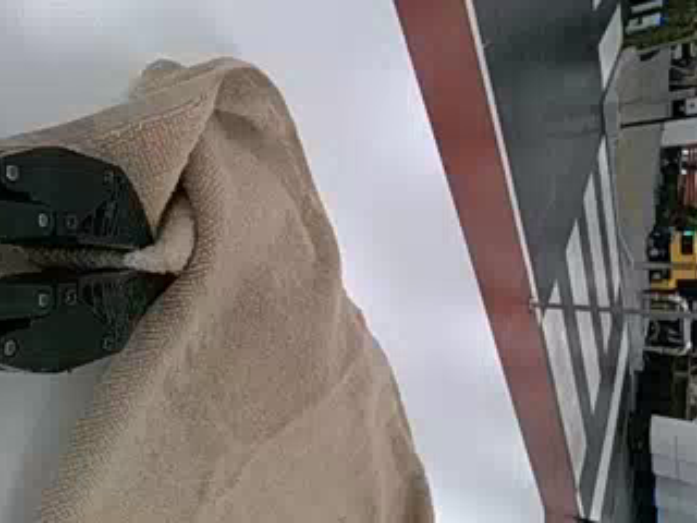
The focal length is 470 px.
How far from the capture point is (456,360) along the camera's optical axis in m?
0.56

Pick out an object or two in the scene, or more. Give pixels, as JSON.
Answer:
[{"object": "towel", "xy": [251, 284]}]

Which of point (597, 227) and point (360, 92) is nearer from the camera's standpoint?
point (360, 92)

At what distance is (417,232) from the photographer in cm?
48.1

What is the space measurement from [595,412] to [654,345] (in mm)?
3535

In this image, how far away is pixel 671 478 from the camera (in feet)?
25.14

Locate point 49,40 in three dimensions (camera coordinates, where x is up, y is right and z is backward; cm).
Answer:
(10.2, -13.8, -20.4)

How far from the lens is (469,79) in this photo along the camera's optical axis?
8.848 feet

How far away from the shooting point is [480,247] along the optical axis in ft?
9.21

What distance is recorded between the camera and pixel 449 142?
8.167 feet

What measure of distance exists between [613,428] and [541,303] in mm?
3898

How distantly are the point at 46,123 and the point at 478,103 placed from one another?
9.407 ft

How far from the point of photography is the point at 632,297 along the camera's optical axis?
7.30 metres

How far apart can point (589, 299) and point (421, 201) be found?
5.36m

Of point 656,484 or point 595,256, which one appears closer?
point 595,256

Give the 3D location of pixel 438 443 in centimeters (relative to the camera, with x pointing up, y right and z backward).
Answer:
(-19.9, 9.8, -52.3)

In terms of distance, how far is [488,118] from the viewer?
115.72 inches

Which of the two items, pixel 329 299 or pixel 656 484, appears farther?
pixel 656 484
